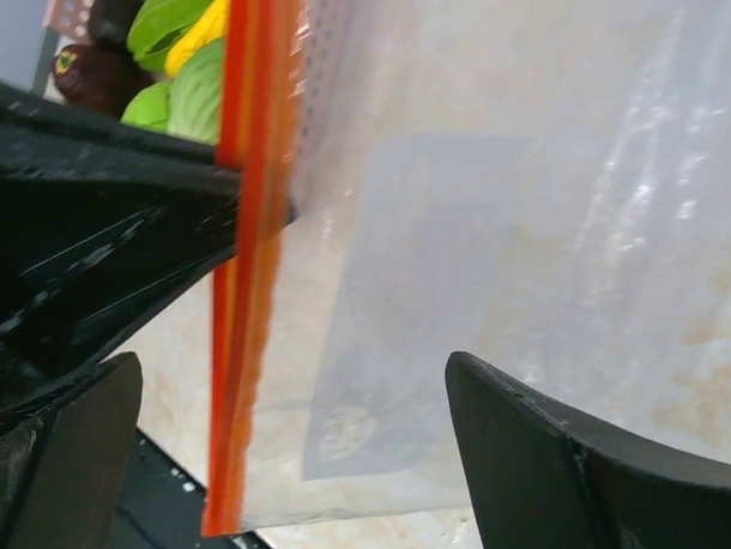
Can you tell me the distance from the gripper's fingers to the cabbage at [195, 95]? It measures 24.9 cm.
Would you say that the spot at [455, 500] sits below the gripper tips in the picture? Yes.
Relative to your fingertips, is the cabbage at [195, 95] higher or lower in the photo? The cabbage at [195, 95] is higher in the photo.
